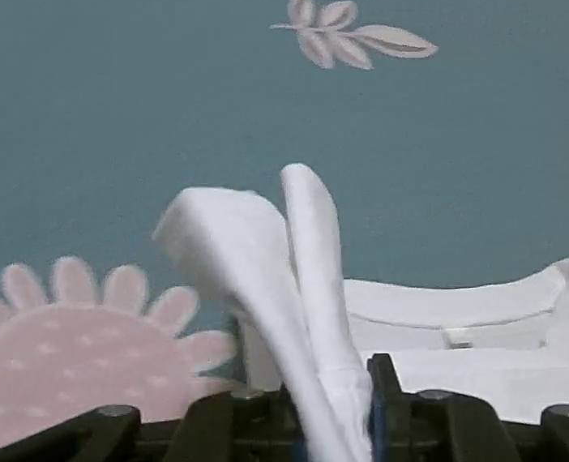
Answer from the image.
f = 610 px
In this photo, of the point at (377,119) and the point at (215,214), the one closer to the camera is the point at (215,214).
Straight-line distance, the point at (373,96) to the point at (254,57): 8.4 cm.
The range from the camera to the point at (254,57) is 38.6 cm.
